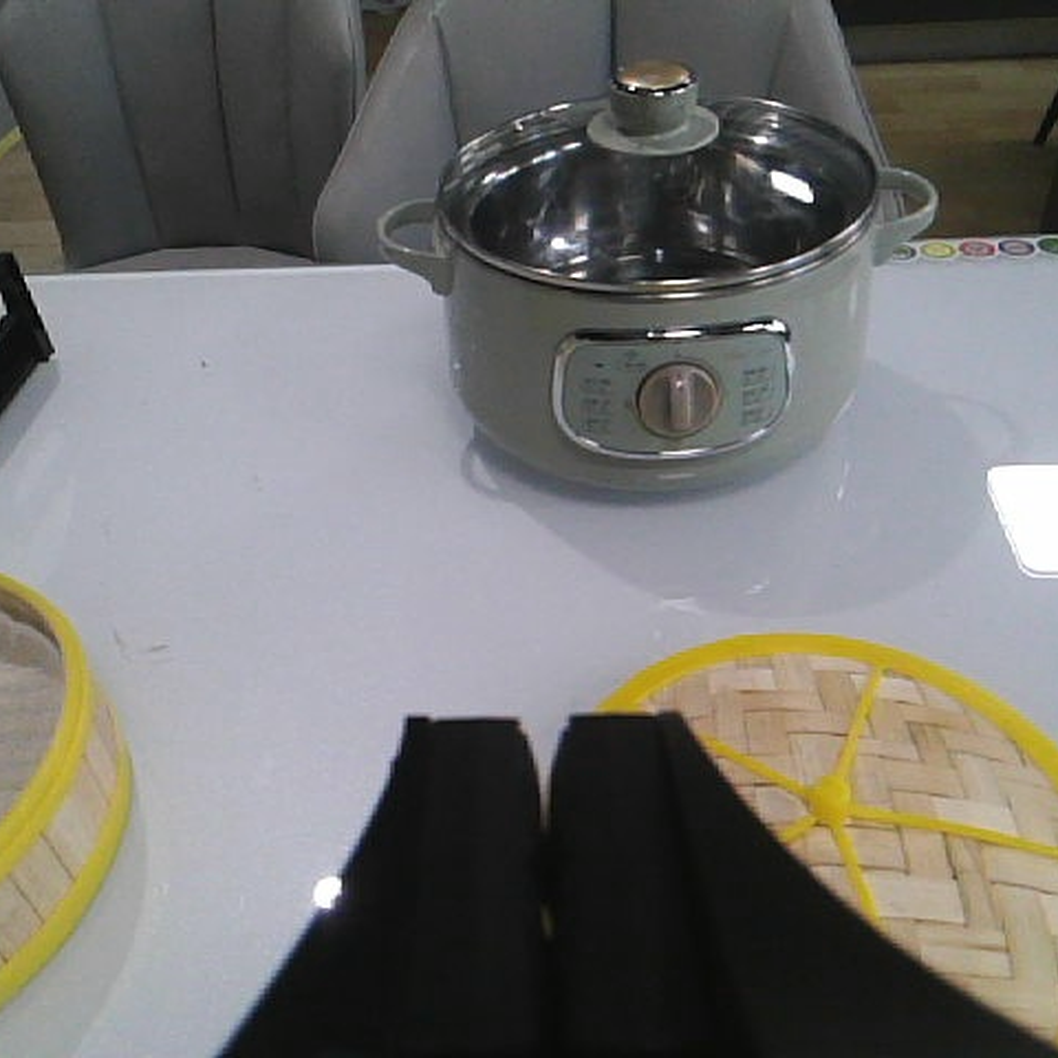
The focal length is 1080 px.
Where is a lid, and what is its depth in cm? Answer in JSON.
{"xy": [587, 175], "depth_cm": 57.9}
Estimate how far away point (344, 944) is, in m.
0.079
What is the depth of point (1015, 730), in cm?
45.5
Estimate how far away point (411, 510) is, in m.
0.616
